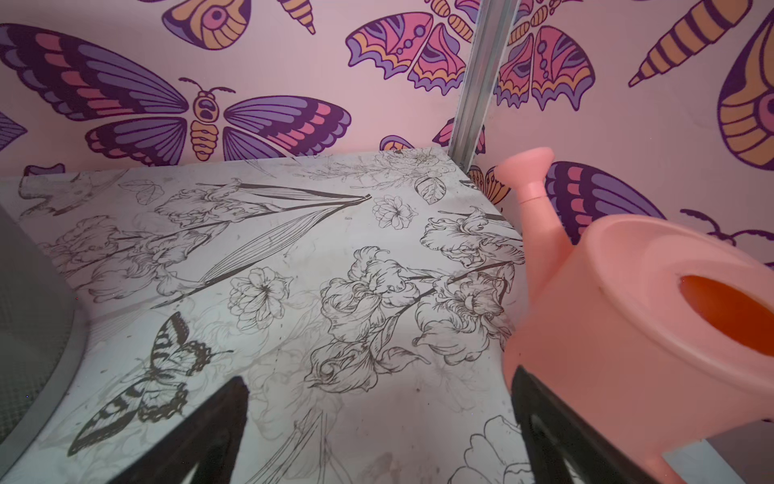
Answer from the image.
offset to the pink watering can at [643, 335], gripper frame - 108mm to the right / 4mm up / 22mm forward.
